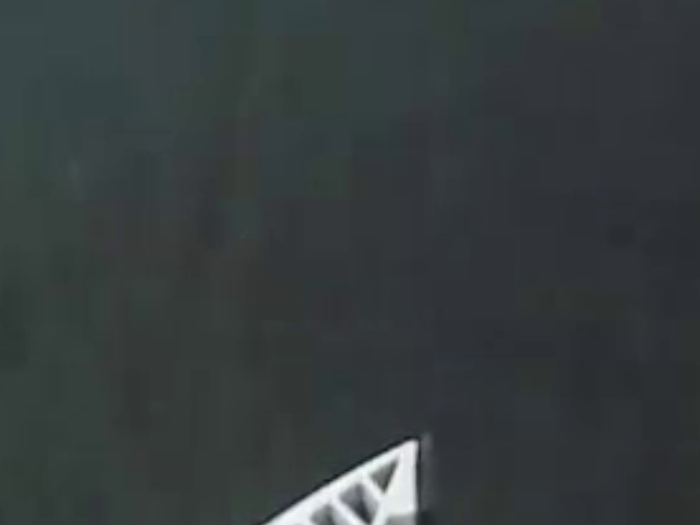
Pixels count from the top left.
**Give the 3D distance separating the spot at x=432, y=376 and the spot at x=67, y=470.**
Just about 8.0 cm.

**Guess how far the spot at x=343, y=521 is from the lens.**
Roughly 11.5 cm from the viewpoint.

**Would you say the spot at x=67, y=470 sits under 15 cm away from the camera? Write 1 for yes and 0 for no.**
0

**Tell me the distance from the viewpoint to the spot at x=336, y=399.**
Approximately 25.3 cm.

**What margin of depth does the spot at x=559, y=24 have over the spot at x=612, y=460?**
The spot at x=559, y=24 is farther by 8.4 cm.

